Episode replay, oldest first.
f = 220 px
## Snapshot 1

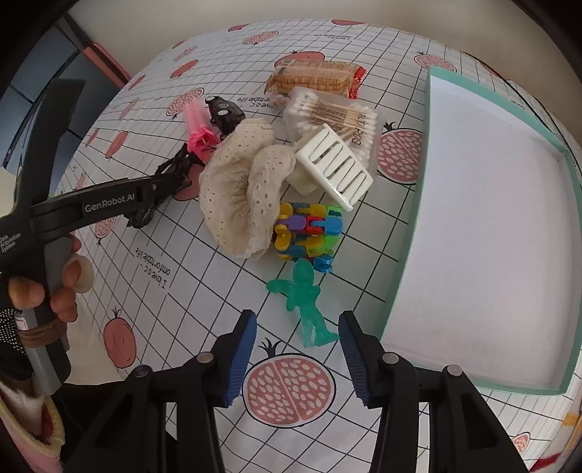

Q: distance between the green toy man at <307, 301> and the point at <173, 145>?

0.252 m

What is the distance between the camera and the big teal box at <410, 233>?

0.137 m

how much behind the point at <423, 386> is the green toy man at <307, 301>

0.070 m

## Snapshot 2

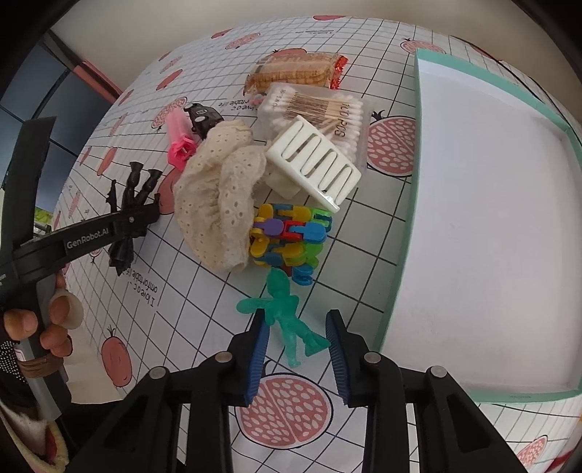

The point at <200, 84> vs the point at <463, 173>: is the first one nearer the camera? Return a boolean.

False

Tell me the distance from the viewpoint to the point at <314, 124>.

0.129 m

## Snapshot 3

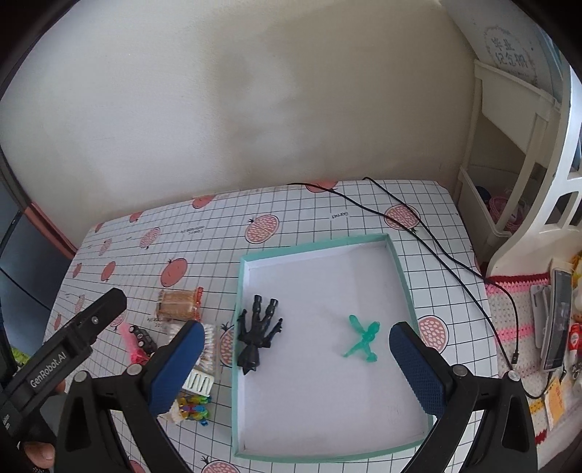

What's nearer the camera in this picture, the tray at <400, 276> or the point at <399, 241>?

The tray at <400, 276>

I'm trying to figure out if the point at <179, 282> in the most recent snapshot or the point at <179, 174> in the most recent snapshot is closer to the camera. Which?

The point at <179, 282> in the most recent snapshot

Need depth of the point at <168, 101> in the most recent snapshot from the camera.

0.374 m

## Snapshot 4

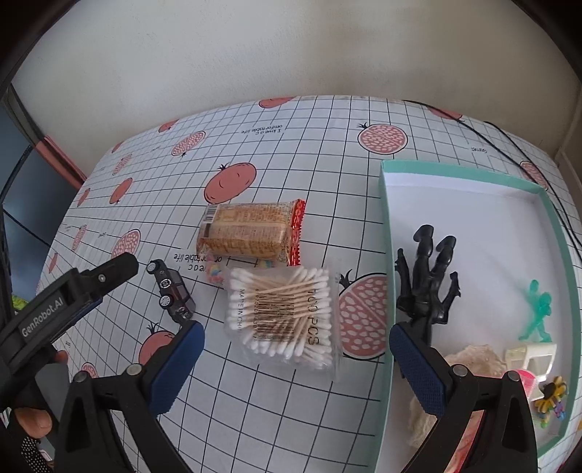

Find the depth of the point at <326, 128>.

0.265 m

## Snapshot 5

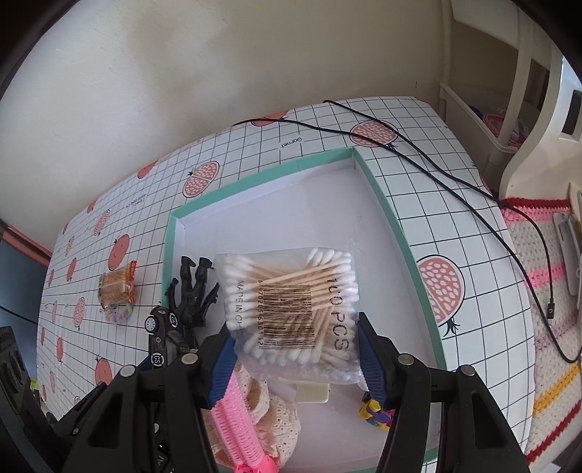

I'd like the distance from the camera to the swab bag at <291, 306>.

0.107 m

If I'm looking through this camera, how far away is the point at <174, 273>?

0.225 m

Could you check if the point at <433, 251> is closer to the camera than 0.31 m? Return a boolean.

True

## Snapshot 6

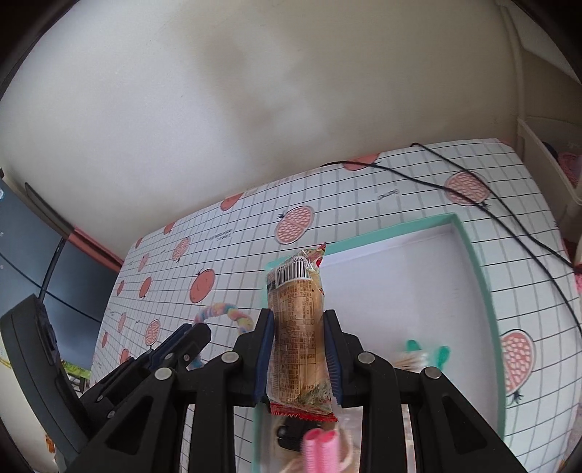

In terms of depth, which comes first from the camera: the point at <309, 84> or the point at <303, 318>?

The point at <303, 318>

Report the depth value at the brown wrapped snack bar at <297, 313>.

0.112 m

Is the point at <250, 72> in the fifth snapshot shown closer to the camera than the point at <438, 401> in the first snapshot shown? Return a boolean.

False

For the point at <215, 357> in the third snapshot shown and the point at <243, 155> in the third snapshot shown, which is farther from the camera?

The point at <243, 155> in the third snapshot shown

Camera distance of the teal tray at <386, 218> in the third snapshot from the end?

0.167 m

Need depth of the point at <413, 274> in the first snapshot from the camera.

0.139 m

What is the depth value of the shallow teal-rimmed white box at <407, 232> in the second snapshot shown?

0.125 m

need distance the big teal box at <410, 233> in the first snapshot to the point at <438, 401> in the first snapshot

0.109 m

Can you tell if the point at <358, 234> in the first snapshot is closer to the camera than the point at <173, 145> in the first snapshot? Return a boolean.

True

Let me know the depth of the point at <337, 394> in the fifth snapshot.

0.151 m

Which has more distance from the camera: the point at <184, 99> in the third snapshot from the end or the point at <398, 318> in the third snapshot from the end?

The point at <184, 99> in the third snapshot from the end

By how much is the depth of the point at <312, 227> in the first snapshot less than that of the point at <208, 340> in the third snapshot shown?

0.160 m

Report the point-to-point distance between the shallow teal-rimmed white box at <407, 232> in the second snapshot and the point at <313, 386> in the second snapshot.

0.111 m

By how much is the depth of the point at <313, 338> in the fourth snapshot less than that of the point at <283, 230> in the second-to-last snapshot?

0.082 m

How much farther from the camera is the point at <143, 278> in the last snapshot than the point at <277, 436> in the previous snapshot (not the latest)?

0.438 m

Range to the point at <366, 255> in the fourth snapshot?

0.181 m

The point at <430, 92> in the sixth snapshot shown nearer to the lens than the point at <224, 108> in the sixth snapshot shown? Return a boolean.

True

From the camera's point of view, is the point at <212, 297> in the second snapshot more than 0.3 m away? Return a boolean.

False

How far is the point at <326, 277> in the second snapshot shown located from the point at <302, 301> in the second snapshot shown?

0.021 m

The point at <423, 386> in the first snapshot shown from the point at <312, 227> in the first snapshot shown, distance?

0.098 m

